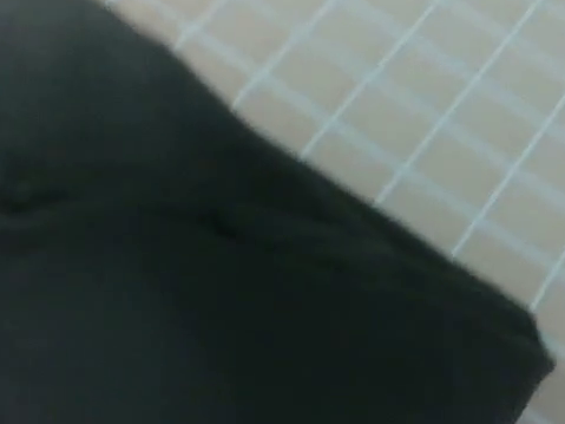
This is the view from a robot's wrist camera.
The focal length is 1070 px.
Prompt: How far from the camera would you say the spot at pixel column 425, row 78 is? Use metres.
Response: 0.610 m

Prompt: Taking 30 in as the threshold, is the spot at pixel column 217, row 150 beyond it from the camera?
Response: No

